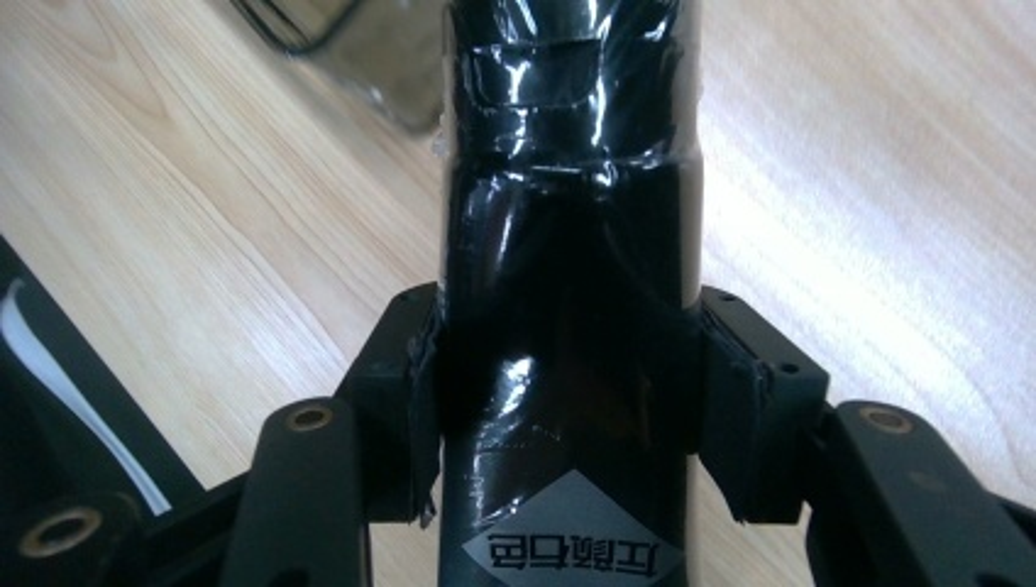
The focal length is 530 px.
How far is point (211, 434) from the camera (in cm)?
22.3
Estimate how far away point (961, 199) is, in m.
0.164
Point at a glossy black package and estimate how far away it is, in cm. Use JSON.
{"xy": [565, 363], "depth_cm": 7.5}
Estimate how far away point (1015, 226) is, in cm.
16.1
